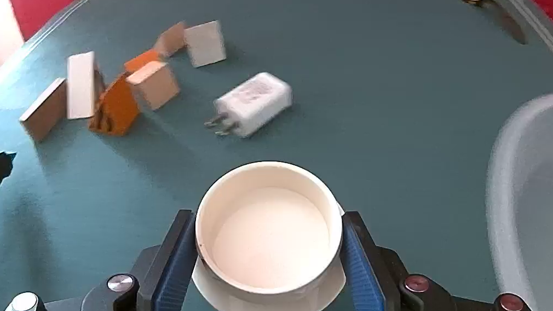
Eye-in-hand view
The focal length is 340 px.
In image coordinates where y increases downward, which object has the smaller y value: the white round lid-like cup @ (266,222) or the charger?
The charger.
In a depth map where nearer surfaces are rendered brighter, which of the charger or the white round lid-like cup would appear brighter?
The white round lid-like cup.
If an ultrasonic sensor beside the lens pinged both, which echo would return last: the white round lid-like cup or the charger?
The charger.
